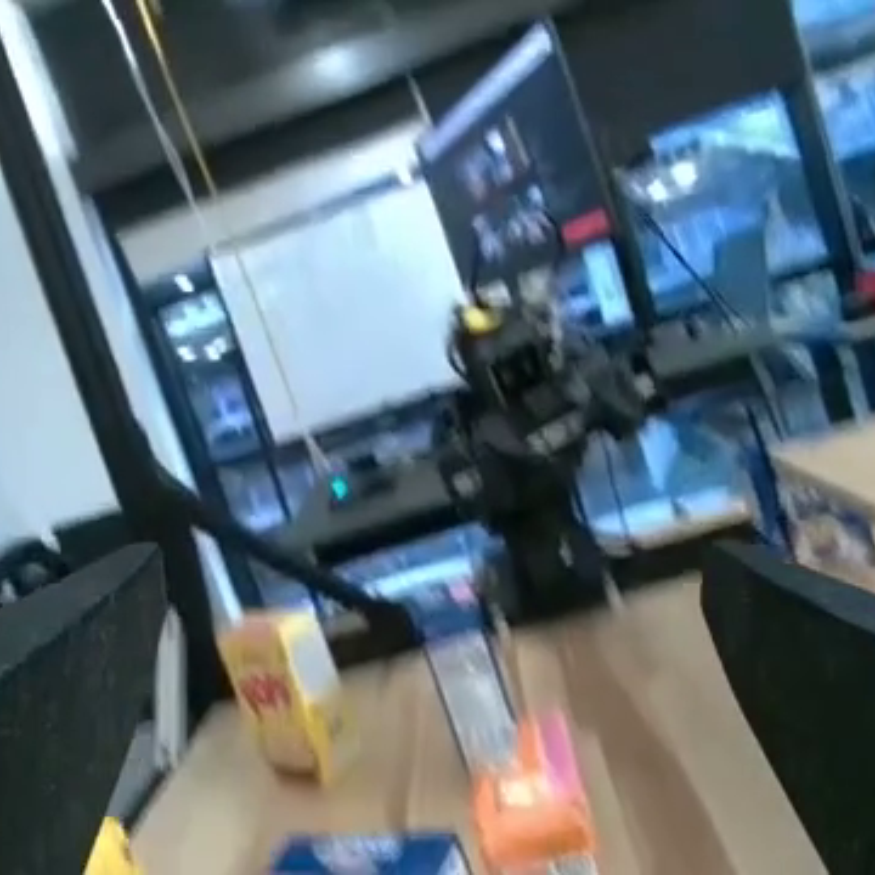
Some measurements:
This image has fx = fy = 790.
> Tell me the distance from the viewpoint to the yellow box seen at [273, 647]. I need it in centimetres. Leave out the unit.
57.4
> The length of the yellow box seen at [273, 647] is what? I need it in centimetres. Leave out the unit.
13.4
